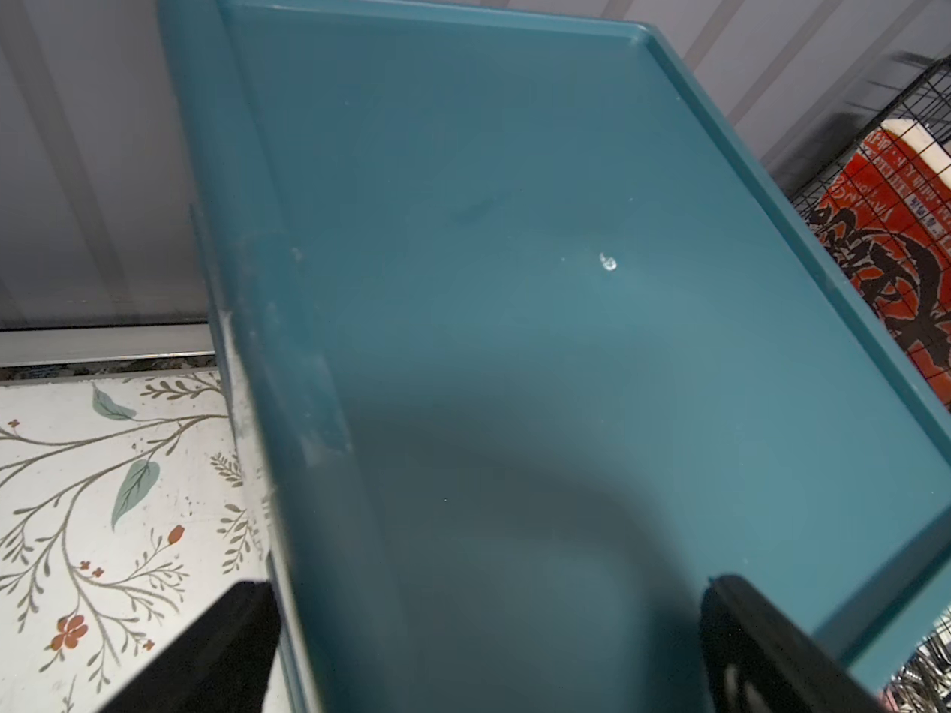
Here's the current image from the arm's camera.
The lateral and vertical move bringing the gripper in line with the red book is 25 cm to the right and 0 cm up.
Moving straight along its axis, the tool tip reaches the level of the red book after 22 cm.
